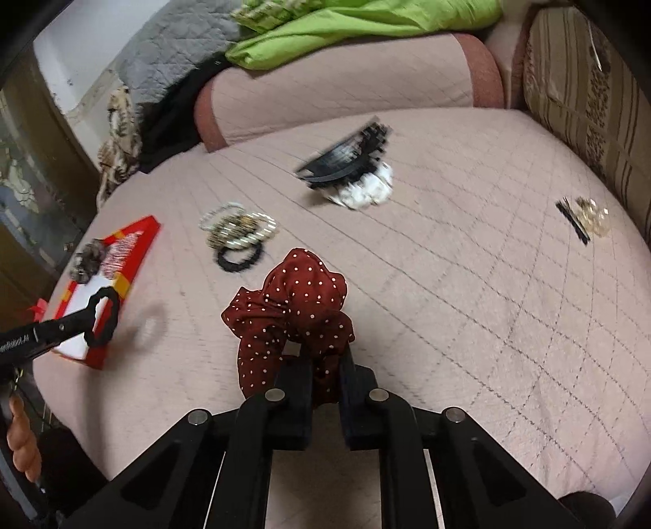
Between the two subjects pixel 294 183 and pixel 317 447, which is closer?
pixel 317 447

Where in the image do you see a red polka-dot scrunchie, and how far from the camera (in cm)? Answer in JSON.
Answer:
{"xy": [293, 301], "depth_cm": 12.6}

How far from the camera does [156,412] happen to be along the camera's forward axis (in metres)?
0.165

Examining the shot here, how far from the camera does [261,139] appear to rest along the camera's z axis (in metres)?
0.481

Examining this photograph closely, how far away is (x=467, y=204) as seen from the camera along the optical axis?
8.53 inches

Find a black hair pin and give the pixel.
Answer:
(574, 220)

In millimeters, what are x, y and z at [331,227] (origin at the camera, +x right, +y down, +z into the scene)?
(10, -53, 248)

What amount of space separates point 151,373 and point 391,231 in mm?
272

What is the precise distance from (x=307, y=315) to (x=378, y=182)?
0.606ft

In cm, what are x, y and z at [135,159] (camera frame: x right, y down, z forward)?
(-70.5, -45.7, 66.6)

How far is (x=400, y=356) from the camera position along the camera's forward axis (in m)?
0.155

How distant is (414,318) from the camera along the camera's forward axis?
16.8cm

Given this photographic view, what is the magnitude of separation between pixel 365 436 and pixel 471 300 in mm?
141

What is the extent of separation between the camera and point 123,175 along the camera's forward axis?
658 mm

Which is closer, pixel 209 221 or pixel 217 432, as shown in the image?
pixel 217 432

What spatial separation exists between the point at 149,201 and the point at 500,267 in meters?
0.663

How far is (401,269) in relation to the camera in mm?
196

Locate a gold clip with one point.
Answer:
[594, 216]

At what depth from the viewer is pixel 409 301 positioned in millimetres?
177

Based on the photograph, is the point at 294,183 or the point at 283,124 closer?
the point at 294,183

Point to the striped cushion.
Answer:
(590,102)
